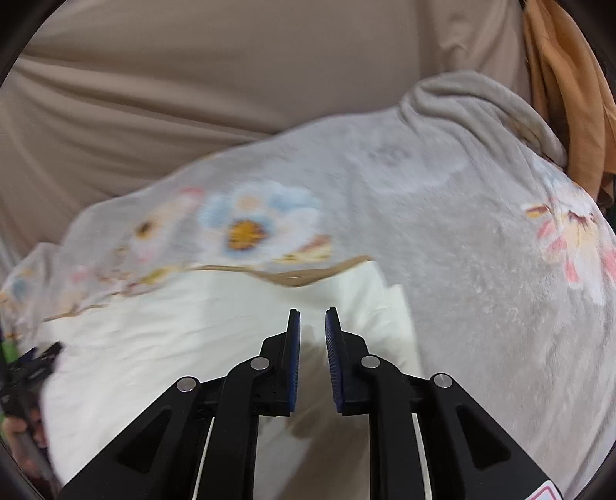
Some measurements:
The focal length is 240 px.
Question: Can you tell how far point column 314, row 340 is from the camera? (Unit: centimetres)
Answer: About 16.1 centimetres from the camera.

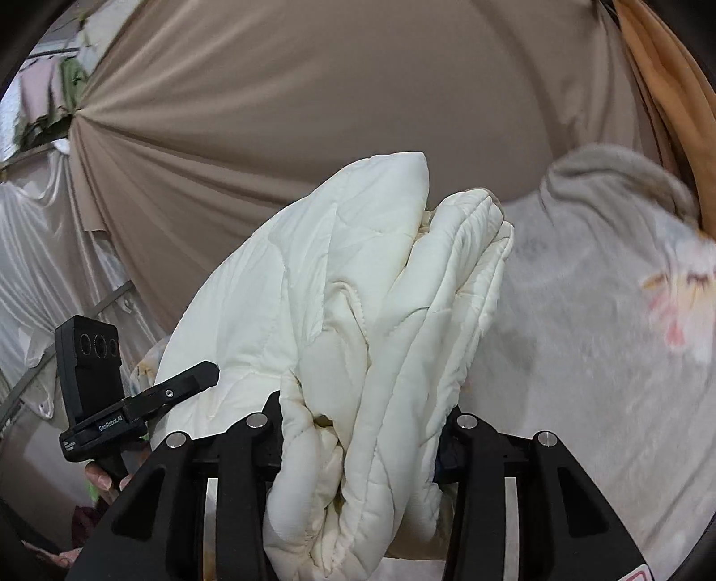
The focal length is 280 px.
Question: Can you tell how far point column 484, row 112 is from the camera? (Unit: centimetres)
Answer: About 42.8 centimetres from the camera.

